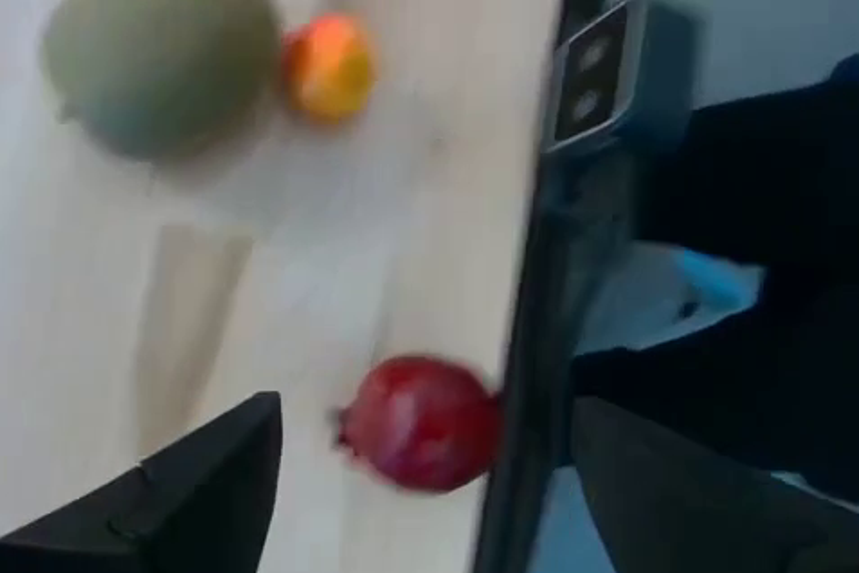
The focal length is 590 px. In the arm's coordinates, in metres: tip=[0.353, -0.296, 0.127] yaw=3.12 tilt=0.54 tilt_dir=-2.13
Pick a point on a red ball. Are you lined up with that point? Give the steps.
Red ball: pixel (420, 424)
Where the gripper would land: (313, 406)
Offset right in the image ≈ 0.024 m
Offset up in the image ≈ -0.003 m
Image right, in the arm's axes = (cos(yaw), sin(yaw)) = (cos(3.12), sin(3.12)) = (-1.000, 0.022)
Image up, in the arm's axes = (-sin(yaw), cos(yaw)) = (-0.022, -1.000)
Move = offset right × image right + offset up × image up = 0.024 × (-1.000, 0.022) + (-0.003) × (-0.022, -1.000) = (-0.024, 0.004) m
Goal = tip + move = (0.353, -0.296) + (-0.024, 0.004) = (0.329, -0.292) m
Distance to move = √((-0.024)² + 0.004²) = 0.024 m
Lined up (within 0.02 m)? 0.024 ≥ 0.02, so no
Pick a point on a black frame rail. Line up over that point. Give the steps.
Black frame rail: pixel (533, 355)
Where the gripper would land: (313, 406)
Offset right in the image ≈ 0.087 m
Offset up in the image ≈ 0.020 m
Image right, in the arm's axes = (cos(yaw), sin(yaw)) = (cos(3.12), sin(3.12)) = (-1.000, 0.022)
Image up, in the arm's axes = (-sin(yaw), cos(yaw)) = (-0.022, -1.000)
Move = offset right × image right + offset up × image up = 0.087 × (-1.000, 0.022) + 0.020 × (-0.022, -1.000) = (-0.087, -0.018) m
Goal = tip + move = (0.353, -0.296) + (-0.087, -0.018) = (0.266, -0.314) m
Distance to move = √((-0.087)² + (-0.018)²) = 0.089 m
Lined up to begin with (within 0.02 m)? 0.089 ≥ 0.02, so no
